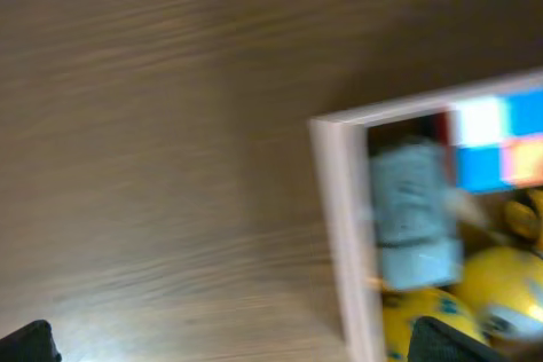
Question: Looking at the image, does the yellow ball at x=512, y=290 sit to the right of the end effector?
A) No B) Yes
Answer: B) Yes

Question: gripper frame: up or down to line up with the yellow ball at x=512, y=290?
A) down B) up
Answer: A) down

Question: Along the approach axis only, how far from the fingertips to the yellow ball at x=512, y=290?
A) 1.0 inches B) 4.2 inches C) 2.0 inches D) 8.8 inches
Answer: B) 4.2 inches

